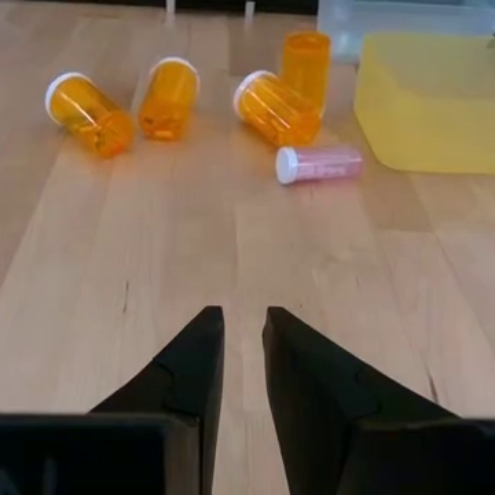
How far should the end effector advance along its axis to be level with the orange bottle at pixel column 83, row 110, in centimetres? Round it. Close to 27 cm.
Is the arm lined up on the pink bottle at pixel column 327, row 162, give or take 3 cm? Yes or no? No.
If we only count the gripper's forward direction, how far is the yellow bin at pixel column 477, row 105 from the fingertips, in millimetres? I'd say 235 mm.
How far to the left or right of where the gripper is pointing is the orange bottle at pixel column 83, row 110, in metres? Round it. Around 0.11 m left.
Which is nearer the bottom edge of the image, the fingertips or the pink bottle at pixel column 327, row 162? The fingertips are closer to the bottom edge than the pink bottle at pixel column 327, row 162.
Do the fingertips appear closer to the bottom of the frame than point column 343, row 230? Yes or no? Yes.
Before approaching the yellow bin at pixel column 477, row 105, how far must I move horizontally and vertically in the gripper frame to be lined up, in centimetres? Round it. Move the gripper 18 cm right and 5 cm up.
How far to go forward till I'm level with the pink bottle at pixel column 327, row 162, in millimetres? Still 247 mm.
